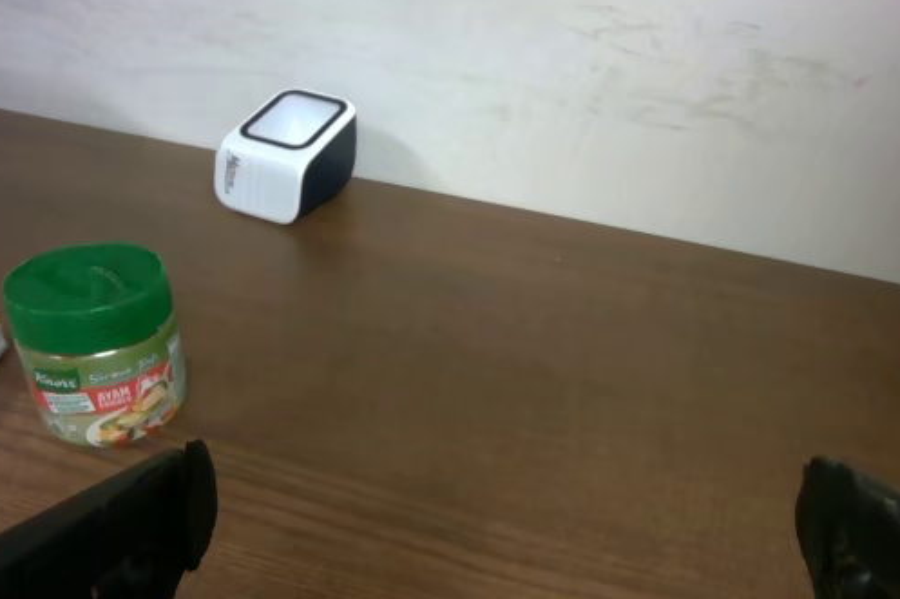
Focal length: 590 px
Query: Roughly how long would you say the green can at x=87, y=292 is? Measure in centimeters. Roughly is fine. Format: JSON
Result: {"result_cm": 10}
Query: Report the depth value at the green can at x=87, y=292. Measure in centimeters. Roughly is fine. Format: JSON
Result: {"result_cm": 27}
